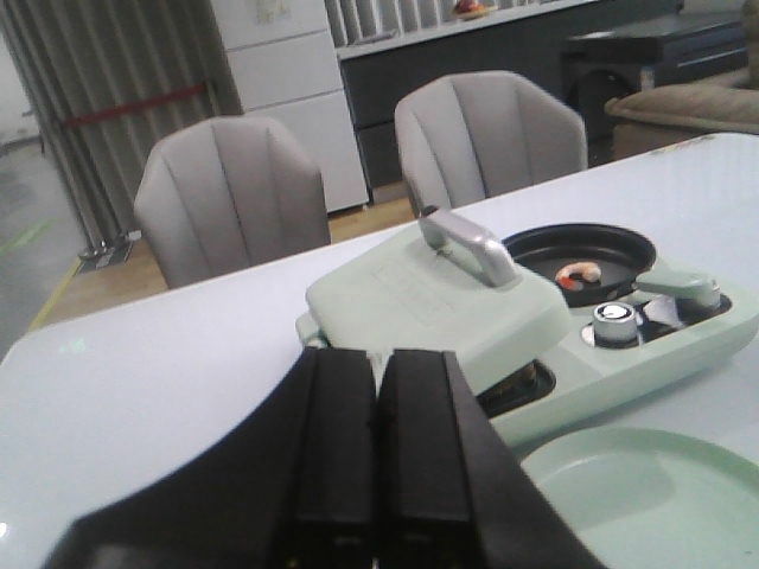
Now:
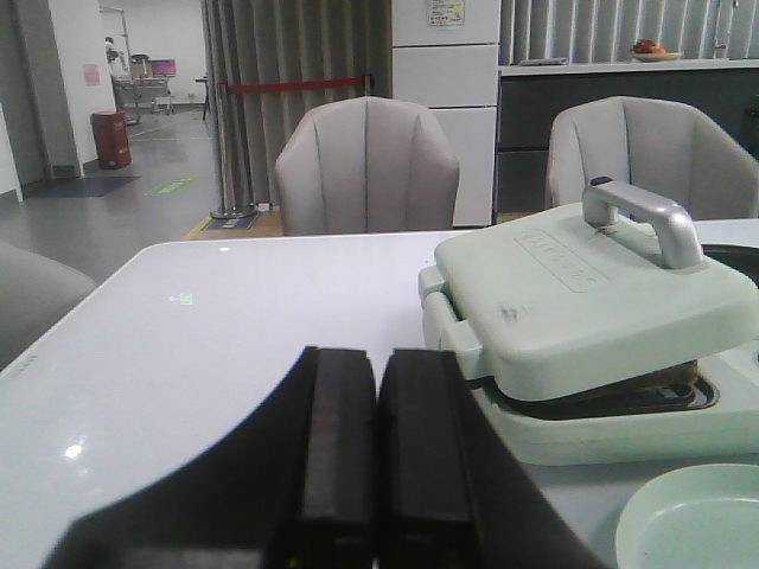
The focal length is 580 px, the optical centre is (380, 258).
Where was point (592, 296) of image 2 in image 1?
[440, 327]
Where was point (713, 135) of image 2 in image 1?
[534, 96]
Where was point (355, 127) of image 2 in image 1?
[207, 152]
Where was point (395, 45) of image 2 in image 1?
[228, 48]
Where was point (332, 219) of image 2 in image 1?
[209, 246]
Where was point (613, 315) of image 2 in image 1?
[457, 344]
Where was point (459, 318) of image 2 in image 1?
hidden
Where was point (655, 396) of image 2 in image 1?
[509, 394]
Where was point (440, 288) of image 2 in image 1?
[317, 334]
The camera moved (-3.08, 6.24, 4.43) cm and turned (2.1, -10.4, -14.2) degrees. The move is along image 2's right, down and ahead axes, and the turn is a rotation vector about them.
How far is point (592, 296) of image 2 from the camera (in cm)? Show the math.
In image 1: (440, 327)
Lens distortion: small
Without the rotation = (440, 327) rotated by (-2.1, 10.4, 14.2) degrees = (527, 378)
Parallax in y = 378 - 296 = 82 px
Pixels from centre = 378 - 258 = 120 px
Depth = (focal length * move down - pixels from centre * move ahead) / parallax = (580 * 6.24 - 120 * 4.43) / 82 = (3619.2 - 531.6) / 82 = 3087.6 / 82 = 37.7 cm
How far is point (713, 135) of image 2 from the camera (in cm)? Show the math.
In image 1: (534, 96)
Lens distortion: small
Without the rotation = (534, 96) rotated by (-2.1, 10.4, 14.2) degrees = (687, 166)
Parallax in y = 166 - 135 = 31 px
Pixels from centre = 166 - 258 = -92 px
Depth = (focal length * move down - pixels from centre * move ahead) / parallax = (580 * 6.24 - (-92) * 4.43) / 31 = (3619.2 - (-407.56)) / 31 = 4026.76 / 31 = 129.9 cm
